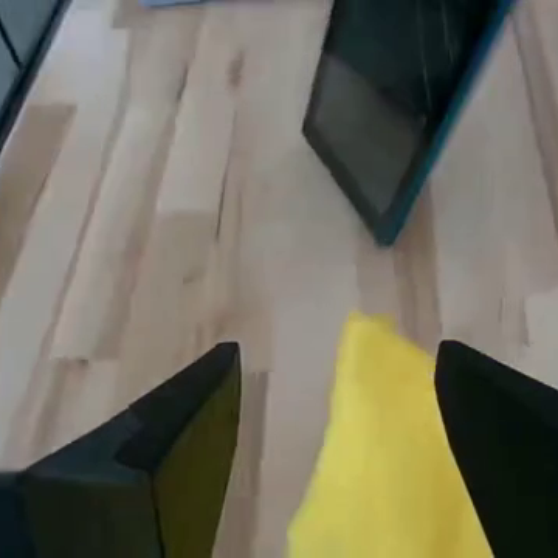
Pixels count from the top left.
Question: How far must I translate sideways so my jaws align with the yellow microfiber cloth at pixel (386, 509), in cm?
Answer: Right 2.8 cm

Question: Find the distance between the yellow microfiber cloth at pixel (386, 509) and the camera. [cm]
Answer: Around 21.4 cm

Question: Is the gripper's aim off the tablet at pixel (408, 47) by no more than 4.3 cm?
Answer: No

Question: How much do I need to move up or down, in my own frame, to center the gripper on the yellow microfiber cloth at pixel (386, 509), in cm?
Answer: Down 10.9 cm

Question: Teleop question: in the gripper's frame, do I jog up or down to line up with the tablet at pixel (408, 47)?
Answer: Up

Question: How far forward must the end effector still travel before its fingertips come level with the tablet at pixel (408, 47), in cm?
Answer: Around 15.2 cm

